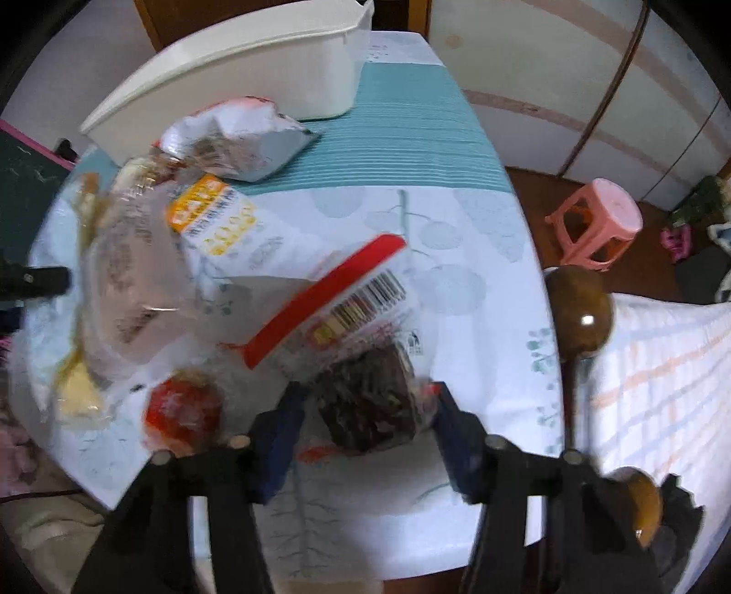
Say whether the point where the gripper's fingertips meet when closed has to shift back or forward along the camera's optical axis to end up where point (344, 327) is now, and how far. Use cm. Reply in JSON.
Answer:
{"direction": "back", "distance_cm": 2.2}

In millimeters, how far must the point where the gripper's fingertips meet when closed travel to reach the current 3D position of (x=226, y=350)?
76

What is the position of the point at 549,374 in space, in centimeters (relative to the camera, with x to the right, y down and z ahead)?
(9.6, 3.2, 12.2)

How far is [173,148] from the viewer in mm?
124

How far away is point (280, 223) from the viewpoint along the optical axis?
0.14 m

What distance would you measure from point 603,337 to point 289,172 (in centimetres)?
33.6

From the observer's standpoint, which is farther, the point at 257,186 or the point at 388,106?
the point at 388,106

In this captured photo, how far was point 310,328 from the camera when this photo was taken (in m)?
0.11

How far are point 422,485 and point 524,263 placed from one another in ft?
0.43

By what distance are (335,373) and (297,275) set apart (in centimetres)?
5.4

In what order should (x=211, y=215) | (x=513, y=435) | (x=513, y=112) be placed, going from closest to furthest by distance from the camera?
1. (x=513, y=435)
2. (x=211, y=215)
3. (x=513, y=112)

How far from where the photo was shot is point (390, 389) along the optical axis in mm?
102

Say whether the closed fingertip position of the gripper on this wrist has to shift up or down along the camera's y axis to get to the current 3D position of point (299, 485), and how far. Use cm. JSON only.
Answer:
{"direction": "down", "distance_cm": 4.6}

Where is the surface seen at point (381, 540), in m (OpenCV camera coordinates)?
(0.007, 0.110, 0.104)

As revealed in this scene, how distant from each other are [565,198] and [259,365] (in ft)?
4.63

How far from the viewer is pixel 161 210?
0.408ft

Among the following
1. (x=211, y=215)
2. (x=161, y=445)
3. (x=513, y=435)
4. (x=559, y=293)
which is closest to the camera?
(x=161, y=445)

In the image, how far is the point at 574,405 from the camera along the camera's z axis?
0.26 metres

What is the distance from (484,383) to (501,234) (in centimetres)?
8.8

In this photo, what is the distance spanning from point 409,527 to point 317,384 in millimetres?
85

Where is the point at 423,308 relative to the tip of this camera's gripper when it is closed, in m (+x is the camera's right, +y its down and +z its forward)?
(0.027, -0.039, 0.005)

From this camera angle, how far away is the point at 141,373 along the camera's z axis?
0.13 m

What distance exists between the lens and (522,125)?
0.78 m

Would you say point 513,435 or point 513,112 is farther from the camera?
point 513,112

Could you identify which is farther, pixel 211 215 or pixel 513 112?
pixel 513 112

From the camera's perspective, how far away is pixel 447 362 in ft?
0.41

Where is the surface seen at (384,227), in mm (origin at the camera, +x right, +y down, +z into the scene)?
(10, -48, 150)
